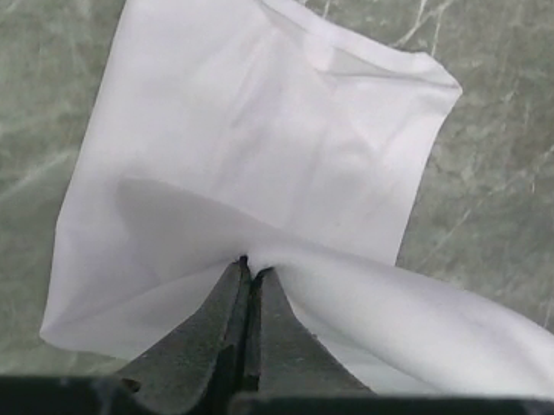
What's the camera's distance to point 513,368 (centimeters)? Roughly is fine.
24 cm
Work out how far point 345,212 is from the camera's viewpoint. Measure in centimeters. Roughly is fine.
39 cm
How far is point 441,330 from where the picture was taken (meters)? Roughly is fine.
0.22 m
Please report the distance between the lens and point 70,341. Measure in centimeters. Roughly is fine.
30 cm
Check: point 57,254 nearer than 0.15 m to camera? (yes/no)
No
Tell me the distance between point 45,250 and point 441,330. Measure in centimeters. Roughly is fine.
19 cm
